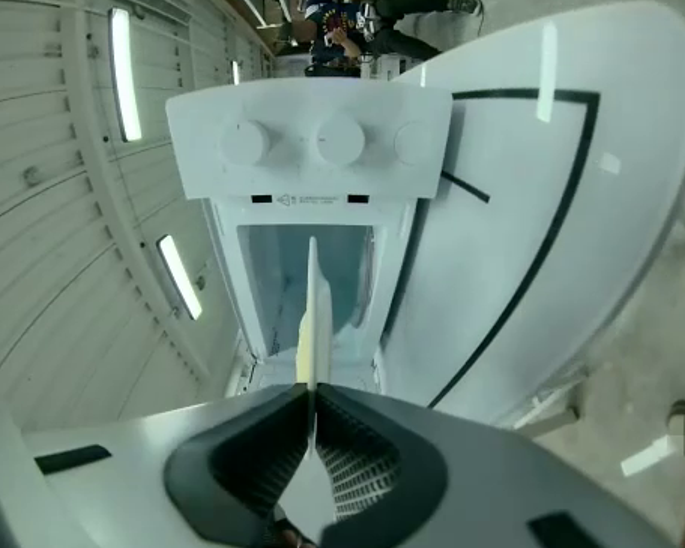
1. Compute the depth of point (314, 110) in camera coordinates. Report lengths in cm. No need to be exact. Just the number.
15
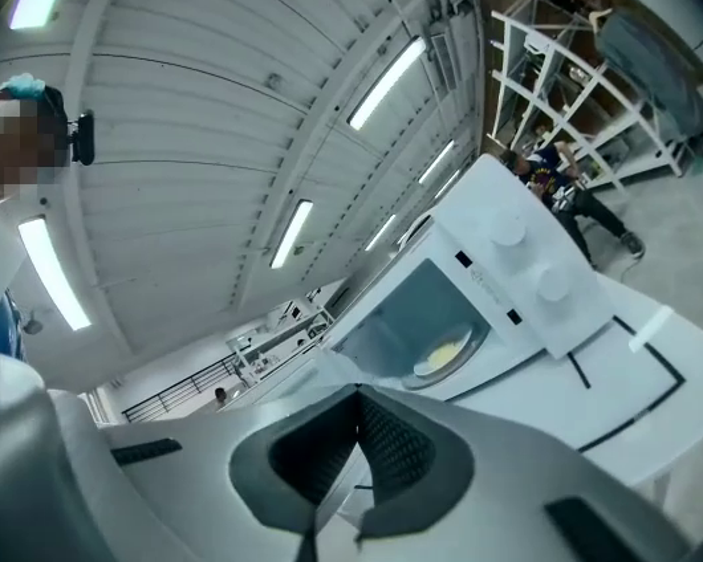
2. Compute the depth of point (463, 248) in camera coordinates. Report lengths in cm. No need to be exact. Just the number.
23
